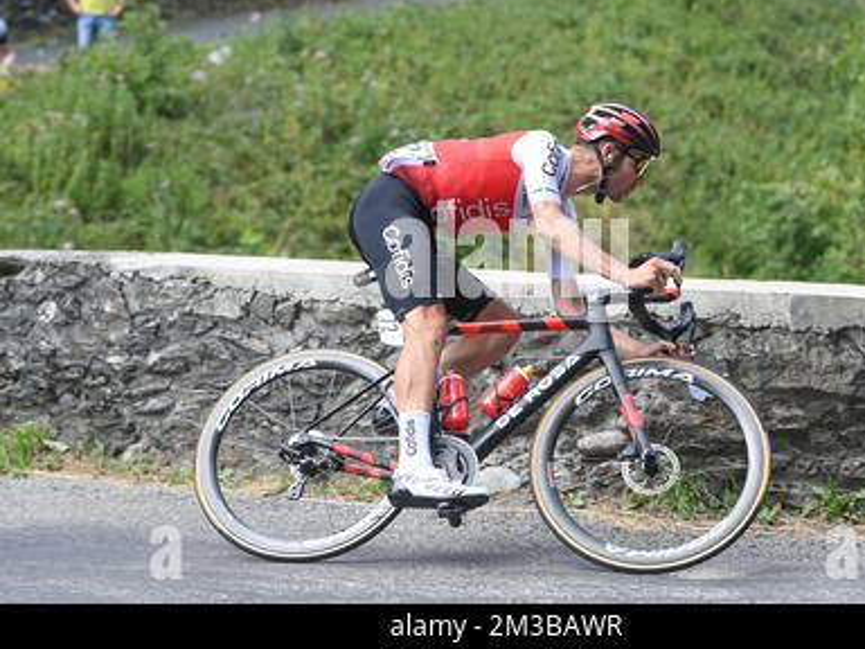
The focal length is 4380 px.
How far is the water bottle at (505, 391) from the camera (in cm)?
1481.2
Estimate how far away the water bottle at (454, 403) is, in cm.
1468.0
